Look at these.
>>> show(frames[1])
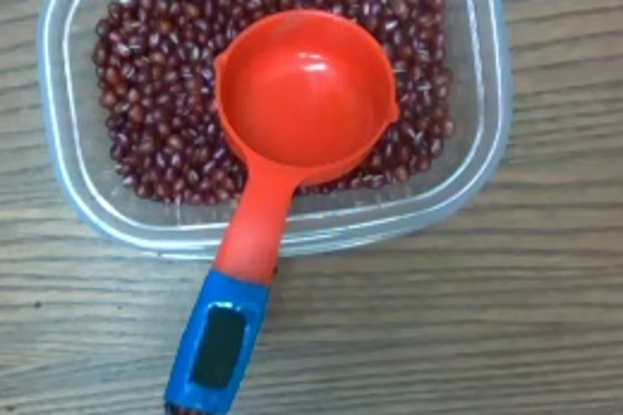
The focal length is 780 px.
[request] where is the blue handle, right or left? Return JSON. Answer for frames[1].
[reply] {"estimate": "left"}
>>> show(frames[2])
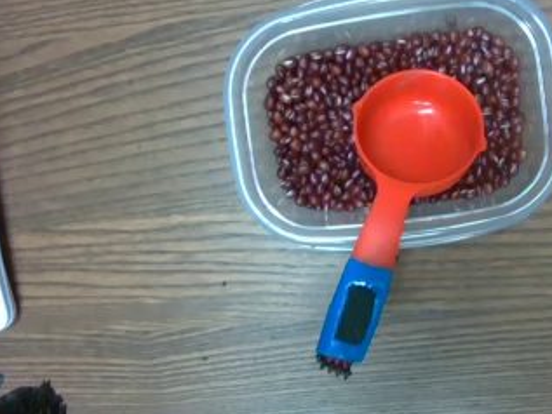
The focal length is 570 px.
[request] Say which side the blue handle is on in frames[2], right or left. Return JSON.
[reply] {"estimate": "right"}
